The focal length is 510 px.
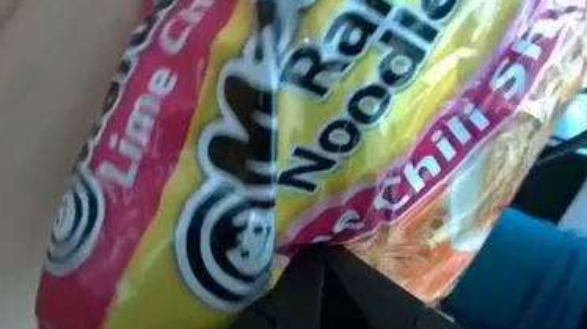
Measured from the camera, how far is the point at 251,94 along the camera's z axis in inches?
3.05

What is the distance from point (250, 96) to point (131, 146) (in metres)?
0.02

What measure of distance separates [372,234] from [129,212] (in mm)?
52

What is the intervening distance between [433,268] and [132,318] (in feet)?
0.26

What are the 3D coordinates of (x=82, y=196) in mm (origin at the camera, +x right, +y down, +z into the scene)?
(-33, 5, 78)

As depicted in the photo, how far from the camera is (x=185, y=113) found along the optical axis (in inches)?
3.03

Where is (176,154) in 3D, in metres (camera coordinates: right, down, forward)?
(-0.018, -0.002, 0.077)

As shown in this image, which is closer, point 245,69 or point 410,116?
point 245,69

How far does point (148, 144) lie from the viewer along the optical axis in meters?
0.08

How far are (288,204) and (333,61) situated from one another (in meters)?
0.03

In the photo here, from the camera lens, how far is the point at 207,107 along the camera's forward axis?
0.253 ft

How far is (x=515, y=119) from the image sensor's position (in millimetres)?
125

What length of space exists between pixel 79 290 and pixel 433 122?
0.07 m

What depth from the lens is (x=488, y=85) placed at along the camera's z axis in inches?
4.44

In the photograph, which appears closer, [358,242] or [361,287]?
[361,287]

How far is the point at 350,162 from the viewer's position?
0.315 ft

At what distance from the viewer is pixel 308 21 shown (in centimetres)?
8.2

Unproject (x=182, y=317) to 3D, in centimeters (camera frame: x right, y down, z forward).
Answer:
(-1.8, 2.4, 7.9)

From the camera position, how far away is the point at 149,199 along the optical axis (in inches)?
3.02
